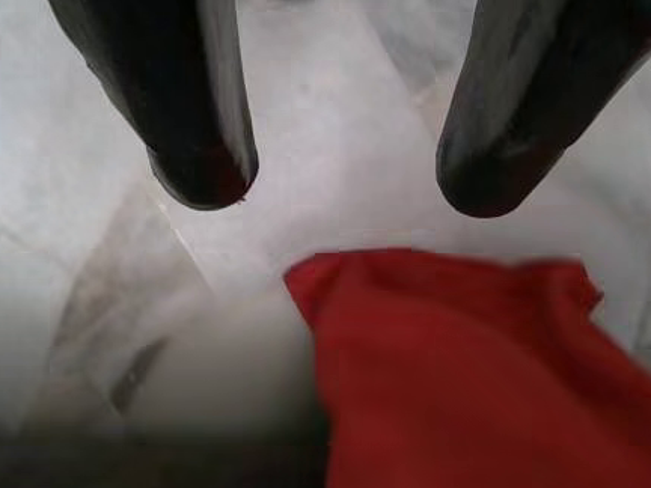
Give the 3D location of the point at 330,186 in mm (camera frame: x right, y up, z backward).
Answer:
(6, 63, -657)

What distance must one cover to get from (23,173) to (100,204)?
0.270 feet

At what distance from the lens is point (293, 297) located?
63.4 cm

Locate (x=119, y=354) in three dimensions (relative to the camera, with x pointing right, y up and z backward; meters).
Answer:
(-0.225, -0.121, -0.678)

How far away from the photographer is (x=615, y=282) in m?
0.726

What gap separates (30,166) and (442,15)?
44.4 centimetres

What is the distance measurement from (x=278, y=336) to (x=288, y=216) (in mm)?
131

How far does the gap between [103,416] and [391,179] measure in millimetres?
410

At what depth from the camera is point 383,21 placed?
0.610 m

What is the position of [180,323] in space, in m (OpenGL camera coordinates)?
(-0.158, -0.086, -0.673)

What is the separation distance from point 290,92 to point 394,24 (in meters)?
0.126

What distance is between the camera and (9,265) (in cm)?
63.9

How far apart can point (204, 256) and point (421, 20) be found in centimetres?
33.5

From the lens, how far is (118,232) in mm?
659

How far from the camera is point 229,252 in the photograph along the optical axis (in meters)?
0.660

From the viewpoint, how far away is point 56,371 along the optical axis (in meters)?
0.683

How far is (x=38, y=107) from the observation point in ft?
1.988

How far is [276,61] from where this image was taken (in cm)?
61.6
